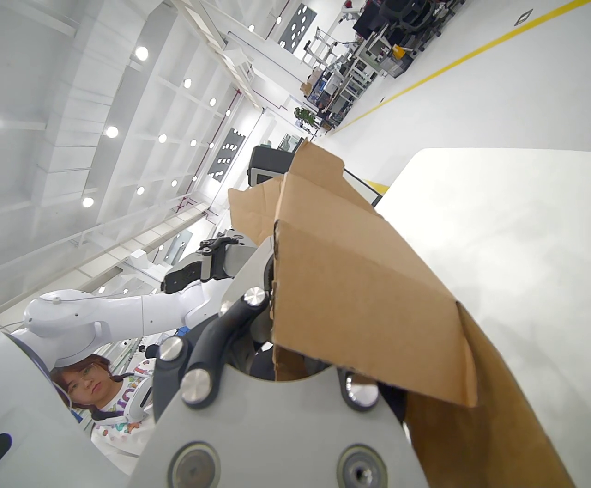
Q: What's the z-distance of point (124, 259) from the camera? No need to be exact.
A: Point (124, 259) sits about 199 in away.
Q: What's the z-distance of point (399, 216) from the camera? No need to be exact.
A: Point (399, 216) sits about 18 in away.
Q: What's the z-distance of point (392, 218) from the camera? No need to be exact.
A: Point (392, 218) sits about 19 in away.
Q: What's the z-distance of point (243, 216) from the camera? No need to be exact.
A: Point (243, 216) sits about 6 in away.
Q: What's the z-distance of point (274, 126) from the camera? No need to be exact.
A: Point (274, 126) sits about 244 in away.
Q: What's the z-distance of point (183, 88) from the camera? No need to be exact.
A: Point (183, 88) sits about 184 in away.
